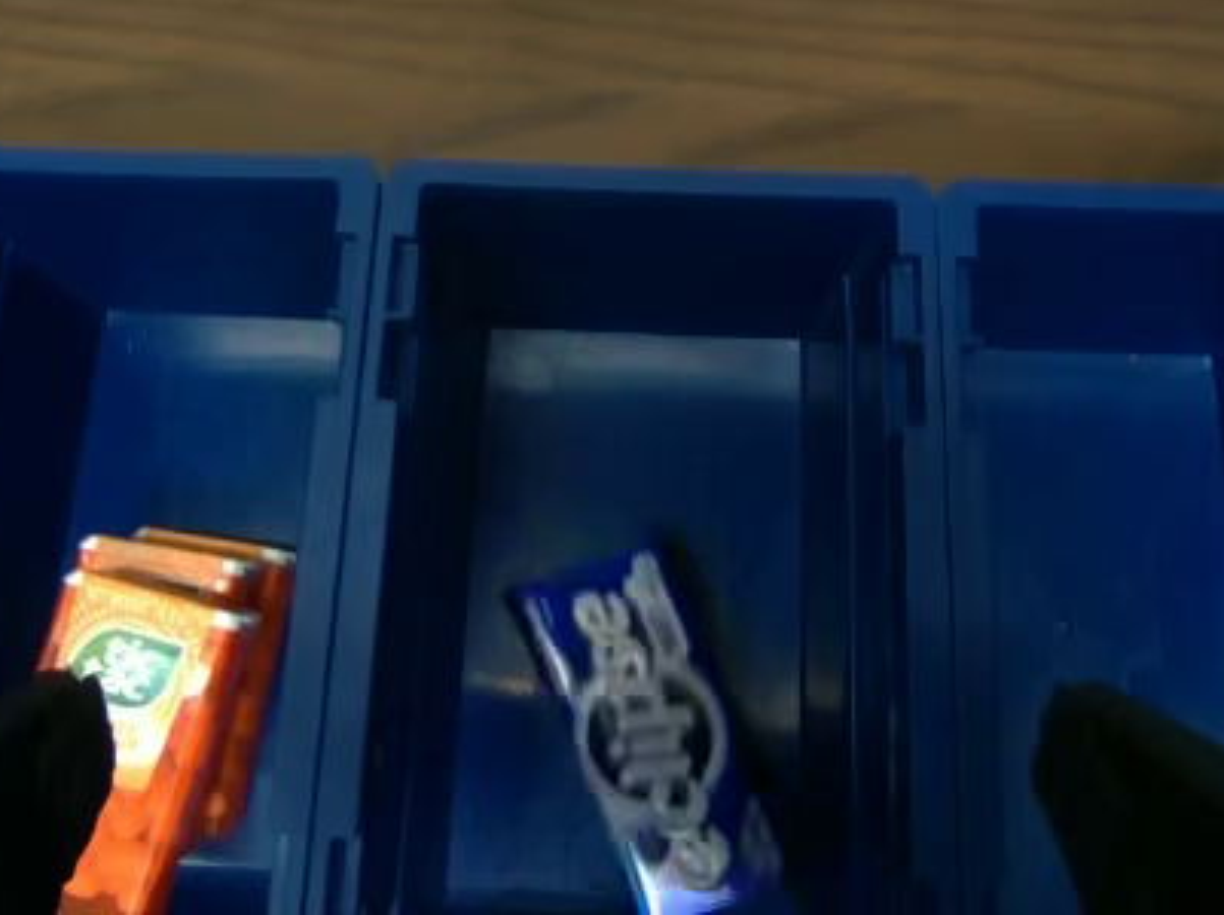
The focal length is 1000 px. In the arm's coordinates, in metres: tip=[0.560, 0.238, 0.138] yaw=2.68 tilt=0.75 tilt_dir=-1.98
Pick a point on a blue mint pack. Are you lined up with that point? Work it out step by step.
Blue mint pack: pixel (627, 669)
Where the gripper would land if it went straight down: (611, 660)
Gap right in the picture ≈ 0.003 m
Gap up in the picture ≈ -0.002 m
Picture right, in the arm's axes = (cos(yaw), sin(yaw)) = (cos(2.68), sin(2.68)) = (-0.895, 0.445)
Picture up, in the arm's axes = (-sin(yaw), cos(yaw)) = (-0.445, -0.895)
Move = gap right × picture right + gap up × picture up = 0.003 × (-0.895, 0.445) + (-0.002) × (-0.445, -0.895) = (-0.002, 0.003) m
New position = tip + move = (0.560, 0.238) + (-0.002, 0.003) = (0.558, 0.241) m
Distance to move = √((-0.002)² + 0.003²) = 0.004 m
Lined up (within 0.02 m)? 0.004 < 0.02, so yes
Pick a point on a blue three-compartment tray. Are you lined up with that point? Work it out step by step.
Blue three-compartment tray: pixel (1039, 437)
Where the gripper would land if it went straight down: (611, 660)
Gap right in the picture ≈ 0.102 m
Gap up in the picture ≈ 0.054 m
Picture right, in the arm's axes = (cos(yaw), sin(yaw)) = (cos(2.68), sin(2.68)) = (-0.895, 0.445)
Picture up, in the arm's axes = (-sin(yaw), cos(yaw)) = (-0.445, -0.895)
Move = gap right × picture right + gap up × picture up = 0.102 × (-0.895, 0.445) + 0.054 × (-0.445, -0.895) = (-0.115, -0.003) m
New position = tip + move = (0.560, 0.238) + (-0.115, -0.003) = (0.445, 0.235) m
Distance to move = √((-0.115)² + (-0.003)²) = 0.115 m
Lined up (within 0.02 m)? 0.115 ≥ 0.02, so no
